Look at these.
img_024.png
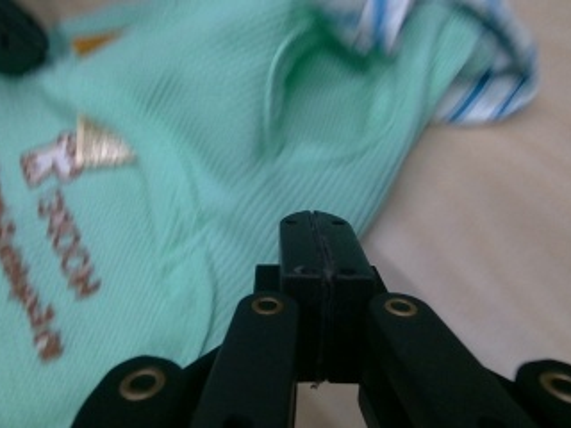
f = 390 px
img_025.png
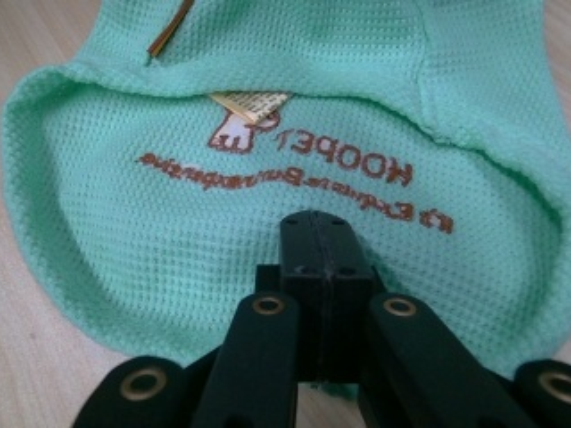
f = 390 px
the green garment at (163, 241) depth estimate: 3.7 in.
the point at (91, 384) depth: 4.1 in.
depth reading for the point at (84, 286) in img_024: 4.2 in.
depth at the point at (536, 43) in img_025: 5.6 in.
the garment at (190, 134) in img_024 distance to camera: 5.1 in.
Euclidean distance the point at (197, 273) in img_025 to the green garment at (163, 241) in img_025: 0.5 in.
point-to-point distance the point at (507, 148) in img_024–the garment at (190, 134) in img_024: 4.5 in.
